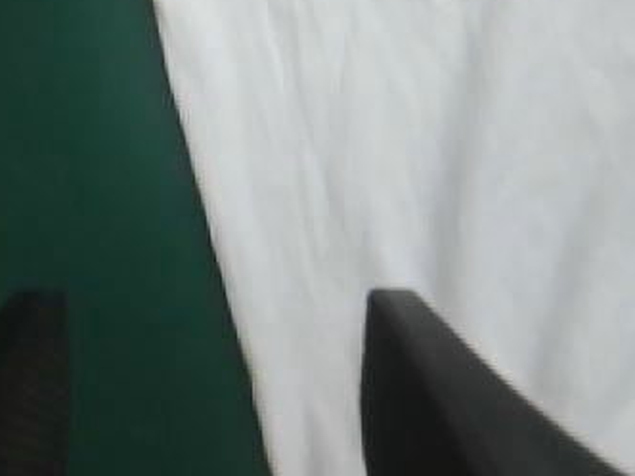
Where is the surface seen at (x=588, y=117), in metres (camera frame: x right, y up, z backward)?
(0.082, 0.037, -0.298)

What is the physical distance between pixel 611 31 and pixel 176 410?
176mm

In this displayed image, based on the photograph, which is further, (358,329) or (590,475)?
(358,329)

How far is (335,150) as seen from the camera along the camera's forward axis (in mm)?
293

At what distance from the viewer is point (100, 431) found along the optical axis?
0.290 meters

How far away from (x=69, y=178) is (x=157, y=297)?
4.5cm

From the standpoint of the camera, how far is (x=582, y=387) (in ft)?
0.979

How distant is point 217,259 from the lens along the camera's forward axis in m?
0.291

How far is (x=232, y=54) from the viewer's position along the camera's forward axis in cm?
28.9

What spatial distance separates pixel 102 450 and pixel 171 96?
0.109m

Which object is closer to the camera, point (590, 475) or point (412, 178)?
point (590, 475)

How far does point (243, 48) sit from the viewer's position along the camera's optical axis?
0.951 ft

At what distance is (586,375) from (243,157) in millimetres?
119

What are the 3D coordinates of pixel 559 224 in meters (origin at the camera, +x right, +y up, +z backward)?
(0.072, 0.005, -0.298)

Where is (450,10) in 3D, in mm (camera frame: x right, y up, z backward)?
(41, 71, -294)

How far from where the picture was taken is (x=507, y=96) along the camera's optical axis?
0.296 metres

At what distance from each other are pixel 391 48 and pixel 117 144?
0.090m

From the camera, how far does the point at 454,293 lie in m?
0.297

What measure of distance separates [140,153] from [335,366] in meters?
0.087

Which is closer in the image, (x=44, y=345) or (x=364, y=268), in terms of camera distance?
(x=44, y=345)

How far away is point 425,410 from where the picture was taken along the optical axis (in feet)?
0.315
